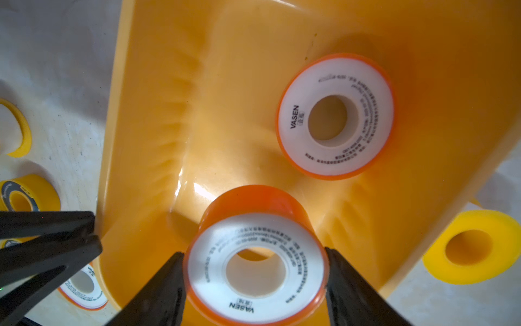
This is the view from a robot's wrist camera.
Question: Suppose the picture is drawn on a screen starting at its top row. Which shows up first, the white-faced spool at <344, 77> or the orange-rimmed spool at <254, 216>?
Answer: the white-faced spool

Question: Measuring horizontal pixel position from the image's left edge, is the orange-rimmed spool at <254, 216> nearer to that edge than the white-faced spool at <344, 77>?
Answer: yes

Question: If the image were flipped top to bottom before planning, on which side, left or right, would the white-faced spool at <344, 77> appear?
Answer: right

